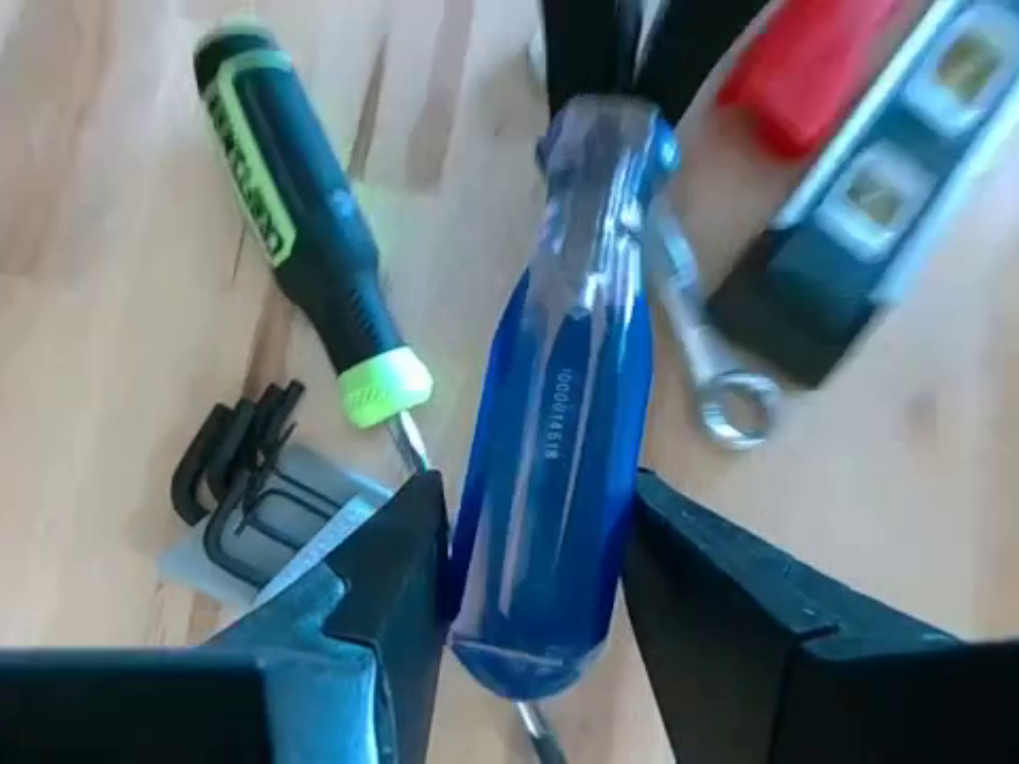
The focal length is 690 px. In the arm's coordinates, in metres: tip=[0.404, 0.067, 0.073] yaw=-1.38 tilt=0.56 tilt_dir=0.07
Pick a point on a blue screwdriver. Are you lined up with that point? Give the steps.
Blue screwdriver: at (550, 487)
Going straight down, the gripper lands at: (539, 500)
Offset right in the image: about -0.002 m
Offset up in the image: about 0.000 m
Image right, in the arm's axes = (cos(yaw), sin(yaw)) = (cos(-1.38), sin(-1.38)) = (0.190, -0.982)
Image up, in the arm's axes = (-sin(yaw), cos(yaw)) = (0.982, 0.190)
Move = offset right * image right + offset up * image up = -0.002 * (0.190, -0.982) + 0.000 * (0.982, 0.190) = (0.000, 0.002) m
Target = tip + move = (0.404, 0.067) + (0.000, 0.002) = (0.404, 0.069) m
Length of the move = sqrt(0.000^2 + 0.002^2) = 0.002 m
Lined up (within 0.02 m)? 0.002 < 0.02, so yes
